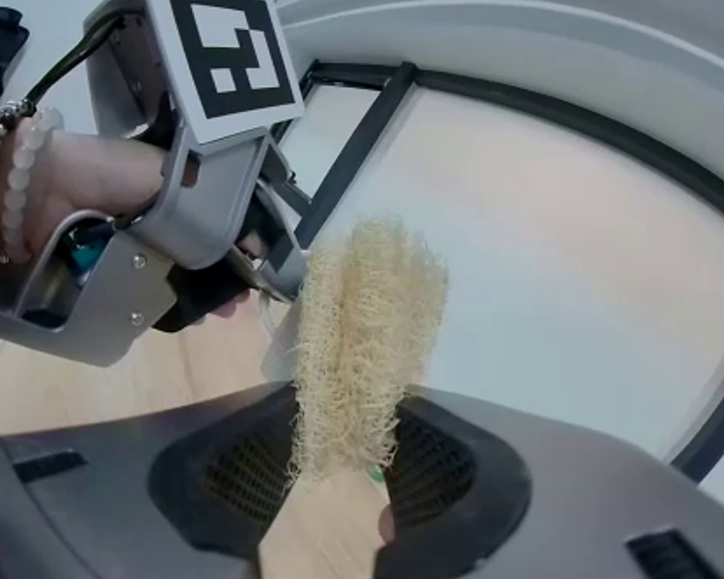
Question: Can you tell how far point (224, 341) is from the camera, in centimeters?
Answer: Maybe 46.7 centimeters.

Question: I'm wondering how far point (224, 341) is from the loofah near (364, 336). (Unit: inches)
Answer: Roughly 18.1 inches in a straight line.

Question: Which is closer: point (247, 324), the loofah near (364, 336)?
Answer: The loofah near (364, 336), I think.

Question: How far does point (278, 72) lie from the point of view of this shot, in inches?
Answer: I'd say 3.4 inches.

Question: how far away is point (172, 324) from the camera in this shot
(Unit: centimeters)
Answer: I'd estimate 13.6 centimeters.

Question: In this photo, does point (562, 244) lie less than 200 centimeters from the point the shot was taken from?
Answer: Yep

